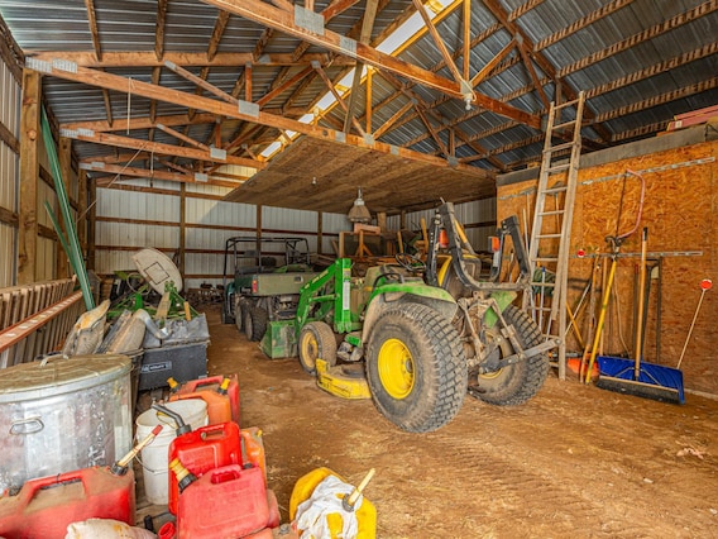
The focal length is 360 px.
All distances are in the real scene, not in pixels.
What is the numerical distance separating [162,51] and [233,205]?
8588 millimetres

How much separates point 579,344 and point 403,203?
8.04 m

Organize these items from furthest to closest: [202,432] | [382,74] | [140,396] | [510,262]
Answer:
1. [382,74]
2. [510,262]
3. [140,396]
4. [202,432]

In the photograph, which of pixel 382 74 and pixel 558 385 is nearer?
pixel 558 385

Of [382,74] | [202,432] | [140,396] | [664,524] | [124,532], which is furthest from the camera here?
[382,74]

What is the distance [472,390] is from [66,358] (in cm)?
359

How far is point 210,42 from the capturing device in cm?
562

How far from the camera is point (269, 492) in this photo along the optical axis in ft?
5.04

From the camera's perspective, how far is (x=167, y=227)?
42.1ft

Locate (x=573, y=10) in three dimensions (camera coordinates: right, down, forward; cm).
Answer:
(332, -399, 541)

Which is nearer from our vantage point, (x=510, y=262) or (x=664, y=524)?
(x=664, y=524)

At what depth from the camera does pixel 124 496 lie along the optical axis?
1.48 meters

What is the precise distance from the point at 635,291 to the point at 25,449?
611 cm

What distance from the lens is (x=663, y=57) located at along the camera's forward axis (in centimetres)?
548

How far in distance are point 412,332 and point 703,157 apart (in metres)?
4.39

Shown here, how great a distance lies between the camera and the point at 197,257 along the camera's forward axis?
43.6 ft

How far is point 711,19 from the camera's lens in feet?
15.7

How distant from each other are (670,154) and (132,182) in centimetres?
1421

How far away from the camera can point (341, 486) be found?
5.35 feet

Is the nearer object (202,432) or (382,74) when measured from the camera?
(202,432)

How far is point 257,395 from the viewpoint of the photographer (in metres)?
4.17

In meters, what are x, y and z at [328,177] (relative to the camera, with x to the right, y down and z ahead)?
(-0.78, -2.33, 9.13)

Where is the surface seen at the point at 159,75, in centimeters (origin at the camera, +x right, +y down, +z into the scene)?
(-348, -340, 639)
